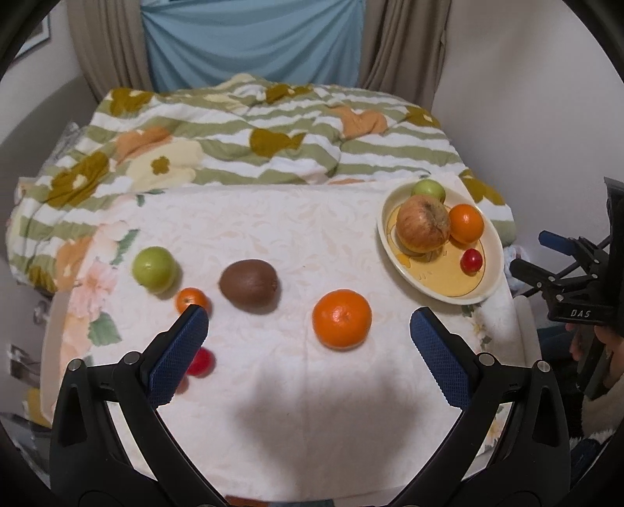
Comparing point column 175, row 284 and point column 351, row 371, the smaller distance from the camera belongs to point column 351, row 371.
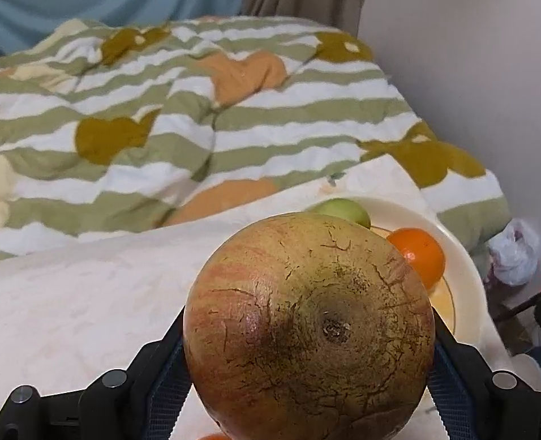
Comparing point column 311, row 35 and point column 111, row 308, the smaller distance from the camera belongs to point column 111, row 308.
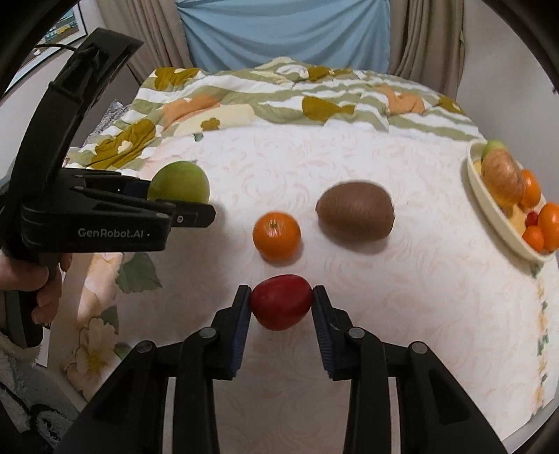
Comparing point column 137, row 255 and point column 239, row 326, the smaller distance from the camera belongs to point column 239, row 326.
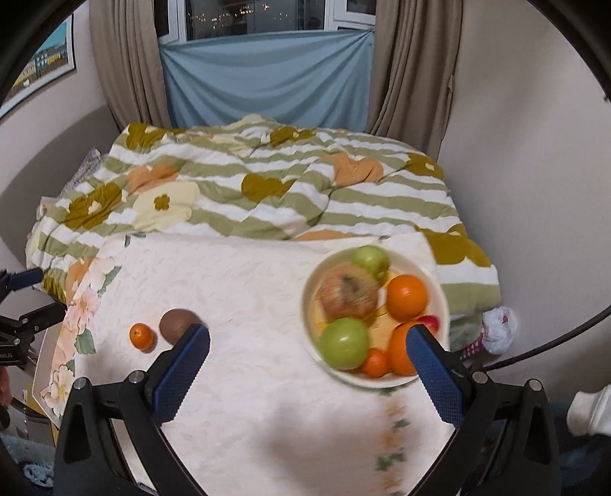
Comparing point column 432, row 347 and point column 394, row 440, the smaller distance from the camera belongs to point column 432, row 347.
